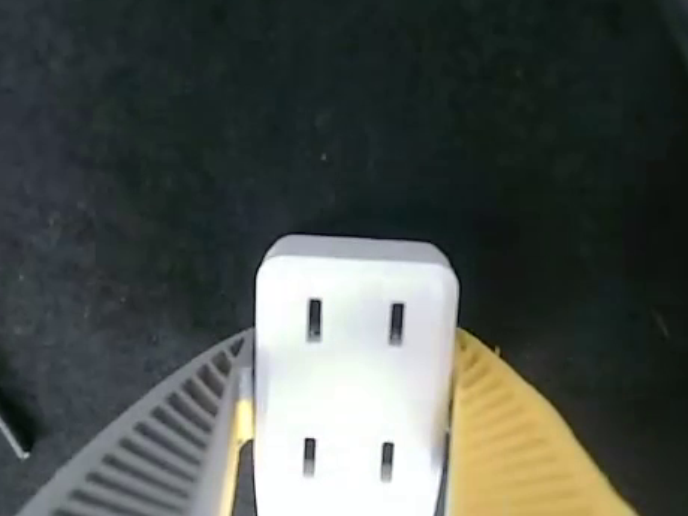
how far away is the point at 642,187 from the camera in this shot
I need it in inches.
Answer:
About 4.3 in
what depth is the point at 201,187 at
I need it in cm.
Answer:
About 11.7 cm
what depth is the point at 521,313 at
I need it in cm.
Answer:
About 11.9 cm
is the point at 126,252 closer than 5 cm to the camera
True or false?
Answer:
False
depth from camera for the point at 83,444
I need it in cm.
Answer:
About 13.9 cm
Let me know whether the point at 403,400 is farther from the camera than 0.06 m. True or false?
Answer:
True
